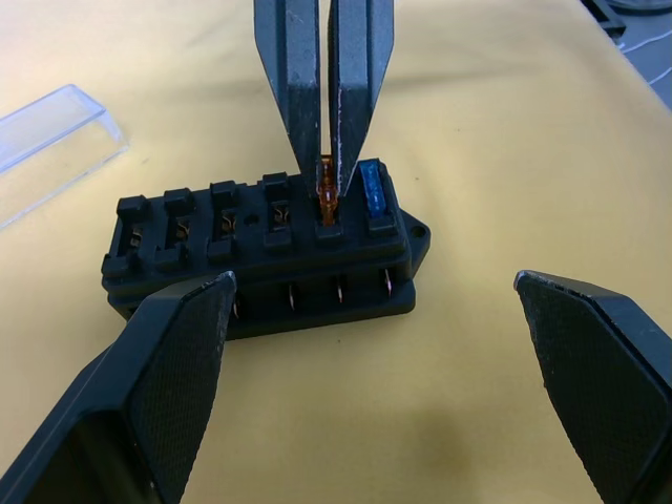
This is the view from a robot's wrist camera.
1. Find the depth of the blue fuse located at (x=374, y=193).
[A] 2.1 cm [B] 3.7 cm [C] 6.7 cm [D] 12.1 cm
[D]
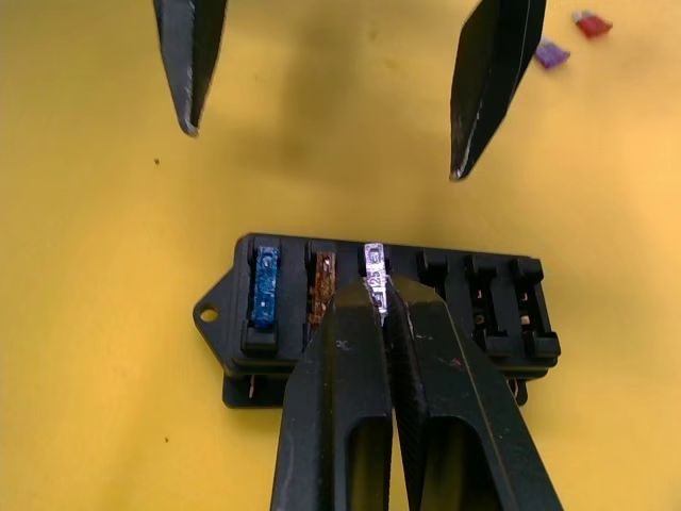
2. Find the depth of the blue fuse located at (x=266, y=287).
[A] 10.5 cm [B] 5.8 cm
[A]
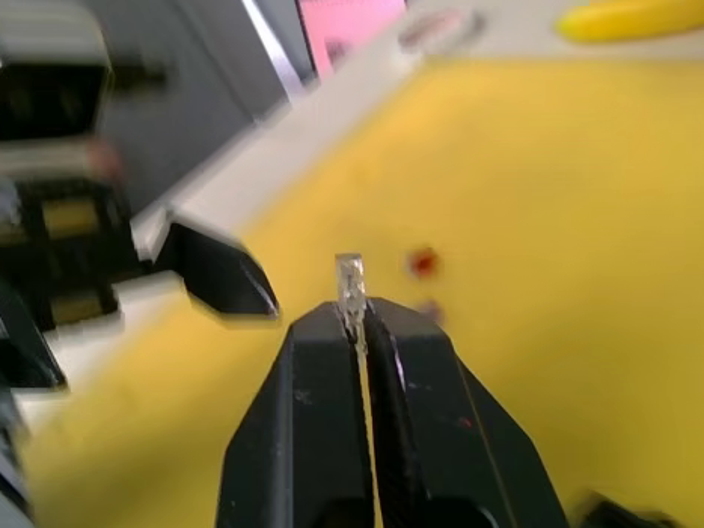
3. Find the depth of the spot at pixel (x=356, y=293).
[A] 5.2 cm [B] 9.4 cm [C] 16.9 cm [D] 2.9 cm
[B]
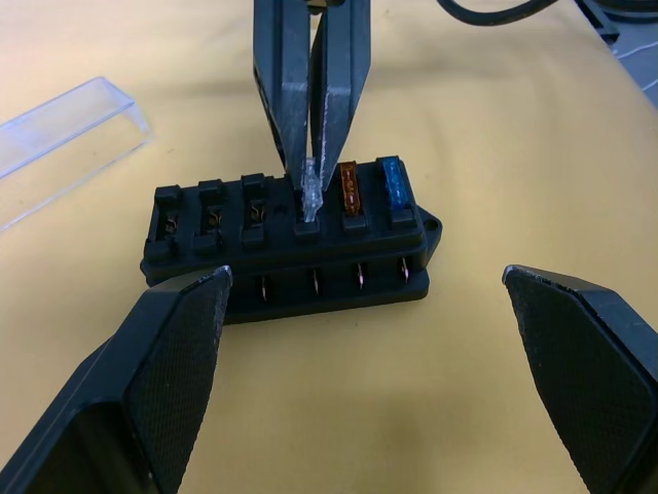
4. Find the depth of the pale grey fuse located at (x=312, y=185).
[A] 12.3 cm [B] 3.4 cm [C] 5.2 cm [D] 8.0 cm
[A]
